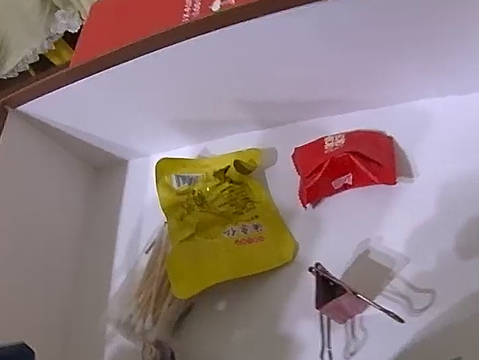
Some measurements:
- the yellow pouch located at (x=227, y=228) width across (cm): 7
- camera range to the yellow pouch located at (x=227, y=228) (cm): 32
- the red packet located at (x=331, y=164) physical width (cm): 3
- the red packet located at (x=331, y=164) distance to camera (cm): 30
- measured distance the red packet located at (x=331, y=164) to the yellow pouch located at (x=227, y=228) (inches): 3
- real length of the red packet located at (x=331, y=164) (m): 0.06
